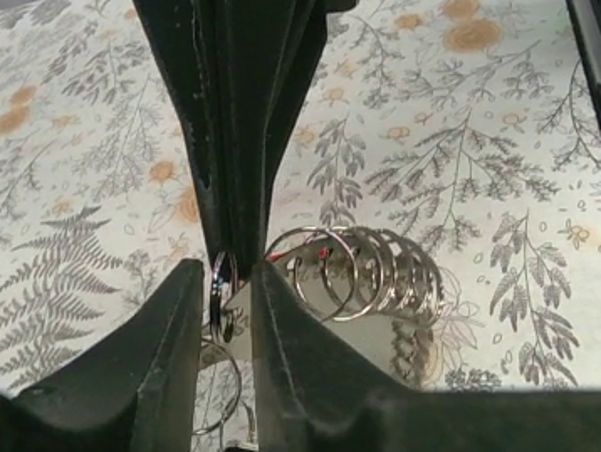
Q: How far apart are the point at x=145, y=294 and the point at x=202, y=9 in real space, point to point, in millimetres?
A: Looks like 281 millimetres.
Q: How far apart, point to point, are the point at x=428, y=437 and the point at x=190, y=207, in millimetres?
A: Approximately 402 millimetres.
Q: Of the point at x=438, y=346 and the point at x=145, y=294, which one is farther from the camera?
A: The point at x=145, y=294 is further.
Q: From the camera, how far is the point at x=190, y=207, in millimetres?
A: Roughly 427 millimetres from the viewpoint.
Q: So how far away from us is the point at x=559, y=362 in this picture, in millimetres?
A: It's 295 millimetres away.
